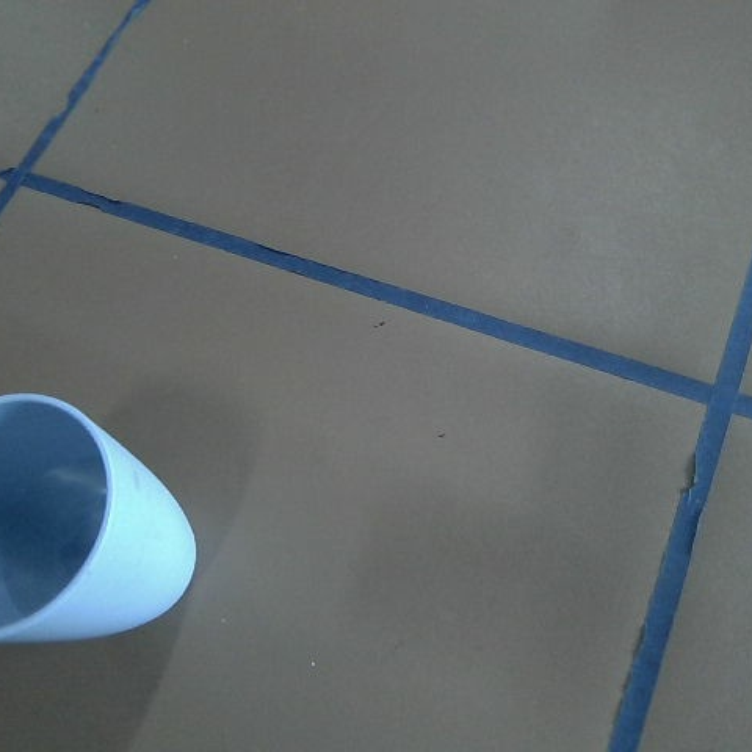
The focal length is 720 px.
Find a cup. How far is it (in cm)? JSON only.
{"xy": [32, 533], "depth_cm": 29.8}
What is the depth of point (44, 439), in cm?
27.2
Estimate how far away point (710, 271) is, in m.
0.341
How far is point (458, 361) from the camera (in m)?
0.341
